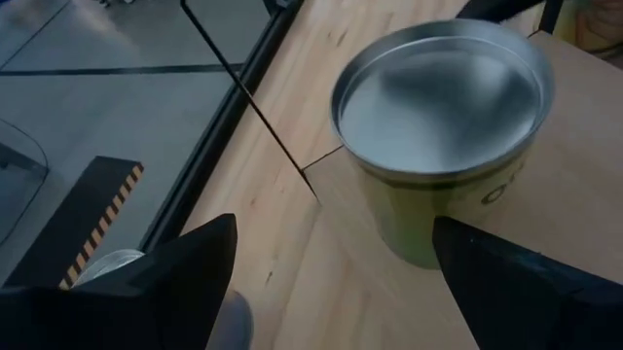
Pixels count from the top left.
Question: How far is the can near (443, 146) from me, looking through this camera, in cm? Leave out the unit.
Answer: 9.8

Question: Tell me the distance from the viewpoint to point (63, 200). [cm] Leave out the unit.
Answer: 185.6

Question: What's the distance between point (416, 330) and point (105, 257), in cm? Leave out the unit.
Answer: 17.5

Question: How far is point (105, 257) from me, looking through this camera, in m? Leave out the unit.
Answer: 0.179

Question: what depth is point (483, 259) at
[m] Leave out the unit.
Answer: 0.081

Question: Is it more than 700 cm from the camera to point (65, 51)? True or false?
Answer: False.

